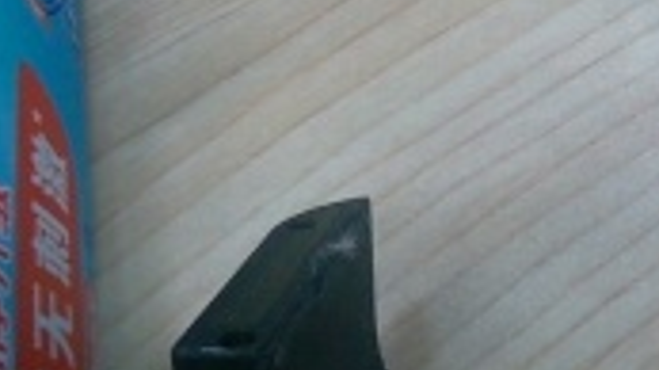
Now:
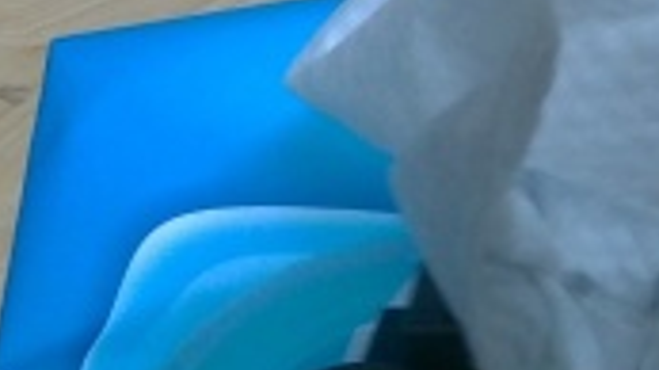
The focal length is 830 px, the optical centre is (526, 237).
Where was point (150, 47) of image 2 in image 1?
out of view
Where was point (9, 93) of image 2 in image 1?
out of view
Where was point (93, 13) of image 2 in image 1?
out of view
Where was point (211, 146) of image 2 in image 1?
out of view
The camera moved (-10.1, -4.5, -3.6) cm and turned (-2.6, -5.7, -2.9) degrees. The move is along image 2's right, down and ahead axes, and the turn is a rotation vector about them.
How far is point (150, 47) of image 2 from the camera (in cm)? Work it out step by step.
In image 1: out of view, so can't triangulate
Estimated depth ≈ 12.4 cm
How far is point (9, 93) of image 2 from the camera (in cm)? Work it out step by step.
In image 1: out of view, so can't triangulate
Estimated depth ≈ 20.7 cm
